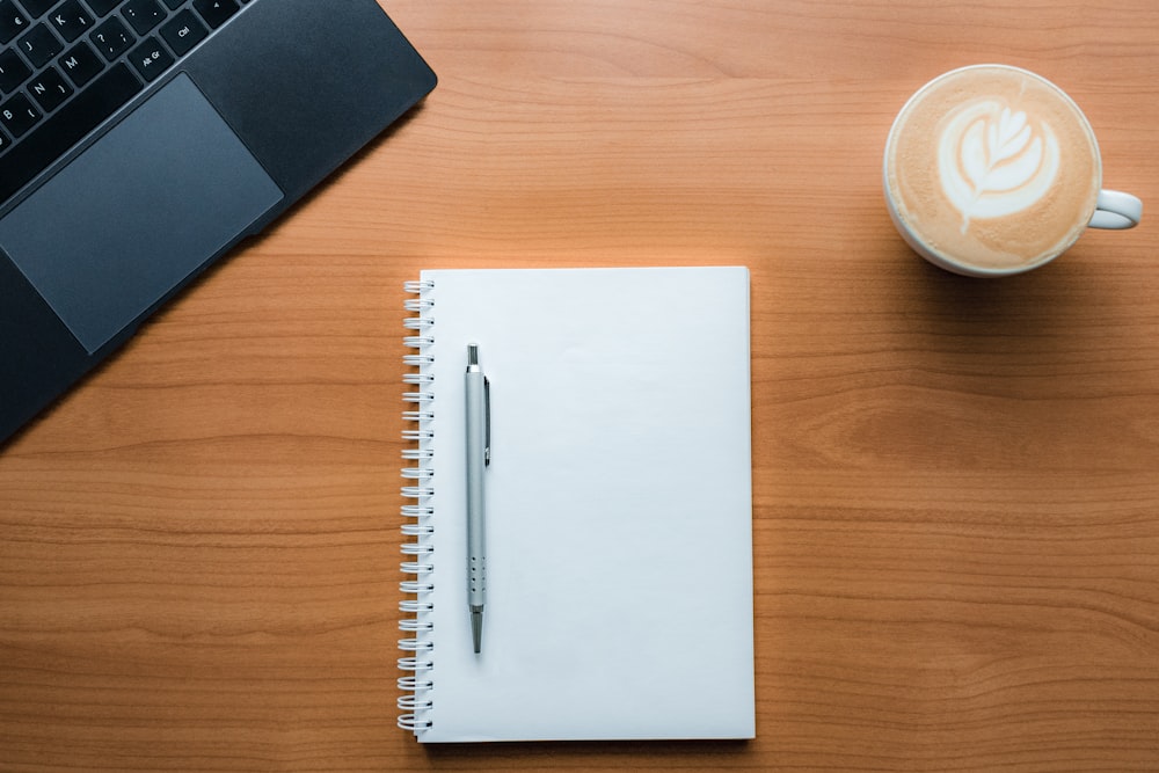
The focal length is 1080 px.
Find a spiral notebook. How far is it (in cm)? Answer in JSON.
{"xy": [583, 508], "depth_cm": 49.1}
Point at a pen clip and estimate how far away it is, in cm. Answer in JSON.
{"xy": [487, 421], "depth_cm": 48.9}
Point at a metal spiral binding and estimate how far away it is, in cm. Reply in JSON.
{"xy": [420, 515], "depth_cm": 49.3}
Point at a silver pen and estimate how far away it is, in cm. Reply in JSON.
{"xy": [475, 487], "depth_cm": 48.6}
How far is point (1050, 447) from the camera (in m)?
0.495
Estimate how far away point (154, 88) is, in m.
0.488
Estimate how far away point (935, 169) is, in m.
0.457
